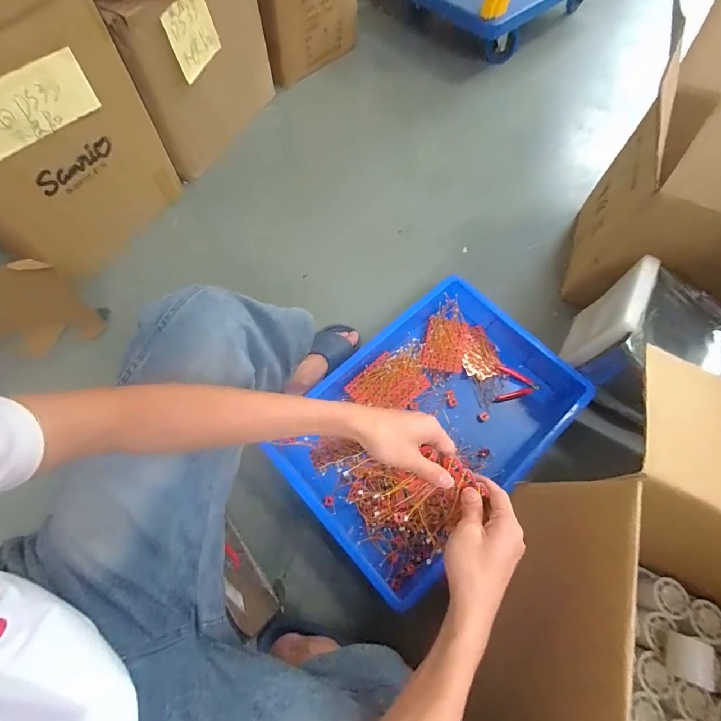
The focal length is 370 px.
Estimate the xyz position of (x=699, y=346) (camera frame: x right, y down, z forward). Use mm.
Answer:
(684, -29, 756)

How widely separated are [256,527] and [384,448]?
20.03 inches

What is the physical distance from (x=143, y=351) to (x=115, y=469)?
5.13 inches

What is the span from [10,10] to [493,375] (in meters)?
1.161

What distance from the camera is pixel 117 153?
944mm

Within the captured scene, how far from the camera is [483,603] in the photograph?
317 millimetres

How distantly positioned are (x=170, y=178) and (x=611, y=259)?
3.878 feet

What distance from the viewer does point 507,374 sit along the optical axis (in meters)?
0.902

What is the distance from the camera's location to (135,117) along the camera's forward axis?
2.955 feet

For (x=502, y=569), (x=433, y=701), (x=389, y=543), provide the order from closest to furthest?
(x=433, y=701)
(x=502, y=569)
(x=389, y=543)

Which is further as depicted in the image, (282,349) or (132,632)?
(282,349)

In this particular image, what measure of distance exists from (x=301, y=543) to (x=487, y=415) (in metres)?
0.492

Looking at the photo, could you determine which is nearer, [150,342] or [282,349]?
[150,342]

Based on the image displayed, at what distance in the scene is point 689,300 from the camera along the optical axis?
31.14 inches

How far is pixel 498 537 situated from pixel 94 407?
14.81 inches

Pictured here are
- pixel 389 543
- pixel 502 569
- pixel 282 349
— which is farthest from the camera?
pixel 389 543

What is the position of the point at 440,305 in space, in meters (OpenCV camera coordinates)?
(0.197, -0.134, 0.920)

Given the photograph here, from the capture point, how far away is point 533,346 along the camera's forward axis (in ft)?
2.845

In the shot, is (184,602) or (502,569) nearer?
(502,569)

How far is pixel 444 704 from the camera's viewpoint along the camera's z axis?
287 mm

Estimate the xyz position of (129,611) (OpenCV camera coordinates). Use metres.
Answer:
(-0.237, 0.258, 0.385)

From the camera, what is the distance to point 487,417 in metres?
0.863

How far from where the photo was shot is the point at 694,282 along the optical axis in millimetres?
806
